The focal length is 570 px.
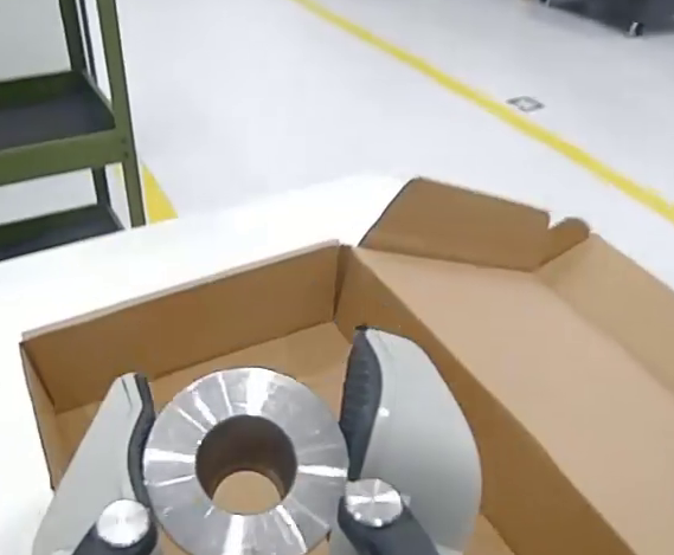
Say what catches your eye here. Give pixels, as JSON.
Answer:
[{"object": "shiny metal ring", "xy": [287, 522]}]

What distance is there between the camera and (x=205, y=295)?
345 millimetres

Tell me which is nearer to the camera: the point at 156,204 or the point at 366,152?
the point at 156,204

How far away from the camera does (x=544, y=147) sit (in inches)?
83.52

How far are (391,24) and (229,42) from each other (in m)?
0.857

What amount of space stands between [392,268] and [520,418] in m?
0.135

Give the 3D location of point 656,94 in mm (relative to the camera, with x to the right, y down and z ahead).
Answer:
(1304, -745, 2592)

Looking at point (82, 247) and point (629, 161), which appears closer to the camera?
point (82, 247)

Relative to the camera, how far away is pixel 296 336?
1.314 ft

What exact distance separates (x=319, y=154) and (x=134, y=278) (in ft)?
5.208

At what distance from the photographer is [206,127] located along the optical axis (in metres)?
2.091

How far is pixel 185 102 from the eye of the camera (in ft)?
7.392

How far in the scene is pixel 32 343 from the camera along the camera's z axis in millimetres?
298

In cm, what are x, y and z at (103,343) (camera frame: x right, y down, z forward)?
(-14.0, 3.8, 32.4)

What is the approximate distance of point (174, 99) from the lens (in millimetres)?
2266

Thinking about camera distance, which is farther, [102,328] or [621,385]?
[621,385]

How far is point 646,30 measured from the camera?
3.315 metres

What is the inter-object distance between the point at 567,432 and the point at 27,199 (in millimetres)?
1760
